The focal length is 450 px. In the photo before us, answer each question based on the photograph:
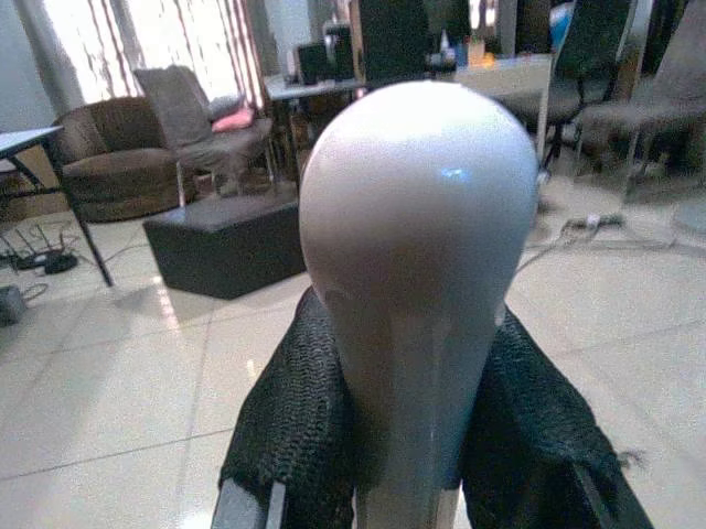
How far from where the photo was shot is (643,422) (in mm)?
974

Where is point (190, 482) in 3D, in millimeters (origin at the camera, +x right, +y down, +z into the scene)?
(-347, 456, 957)

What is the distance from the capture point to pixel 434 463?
68 millimetres

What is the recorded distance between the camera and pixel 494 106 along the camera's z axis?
0.205 feet

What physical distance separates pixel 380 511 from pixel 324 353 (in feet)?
0.12

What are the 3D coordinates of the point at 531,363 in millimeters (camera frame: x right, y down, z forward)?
(25, 14, 64)

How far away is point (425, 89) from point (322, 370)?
0.134 ft

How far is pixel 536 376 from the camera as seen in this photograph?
0.06 meters

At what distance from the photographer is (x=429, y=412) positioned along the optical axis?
6.0cm

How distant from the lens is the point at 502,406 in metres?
0.06

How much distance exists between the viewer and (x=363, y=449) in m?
0.07

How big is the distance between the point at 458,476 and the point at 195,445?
3.600 feet

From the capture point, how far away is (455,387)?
2.31 inches

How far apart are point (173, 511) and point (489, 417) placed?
3.397 feet
